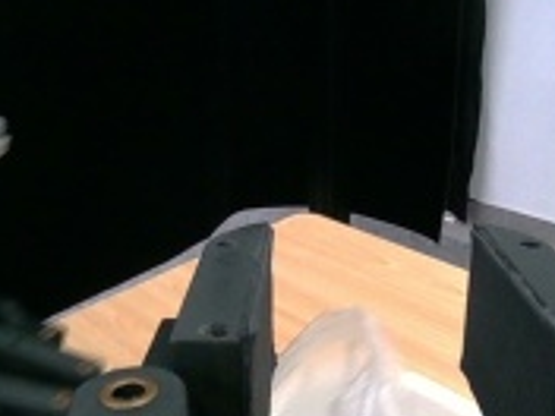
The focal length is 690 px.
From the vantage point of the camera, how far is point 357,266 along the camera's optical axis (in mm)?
655

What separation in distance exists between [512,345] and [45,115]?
1264mm

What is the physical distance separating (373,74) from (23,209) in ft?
2.874

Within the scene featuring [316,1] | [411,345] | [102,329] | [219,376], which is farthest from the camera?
[316,1]

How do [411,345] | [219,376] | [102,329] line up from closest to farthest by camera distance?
[219,376] < [411,345] < [102,329]

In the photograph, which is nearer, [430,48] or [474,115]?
[430,48]

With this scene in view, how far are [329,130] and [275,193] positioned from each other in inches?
7.75

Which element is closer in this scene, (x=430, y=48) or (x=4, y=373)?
(x=4, y=373)

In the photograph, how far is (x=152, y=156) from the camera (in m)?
1.433

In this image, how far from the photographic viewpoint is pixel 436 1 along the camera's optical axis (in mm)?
1604

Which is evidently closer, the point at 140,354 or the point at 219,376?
the point at 219,376

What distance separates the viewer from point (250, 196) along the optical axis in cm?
161.7

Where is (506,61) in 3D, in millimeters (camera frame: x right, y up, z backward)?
(616, 393, -1832)

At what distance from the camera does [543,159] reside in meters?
1.868

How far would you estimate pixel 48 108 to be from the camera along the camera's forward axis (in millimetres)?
1254

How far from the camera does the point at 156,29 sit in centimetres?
136.3

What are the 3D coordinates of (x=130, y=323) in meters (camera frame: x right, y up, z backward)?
(-0.124, -0.099, -0.587)

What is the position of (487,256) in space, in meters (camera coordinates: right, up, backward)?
(0.029, -0.007, -0.093)

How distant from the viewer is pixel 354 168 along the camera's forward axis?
177.4cm

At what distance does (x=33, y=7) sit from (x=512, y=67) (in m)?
1.220

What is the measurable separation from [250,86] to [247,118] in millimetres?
70

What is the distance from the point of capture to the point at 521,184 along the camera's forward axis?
1937mm

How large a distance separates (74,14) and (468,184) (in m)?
1.208
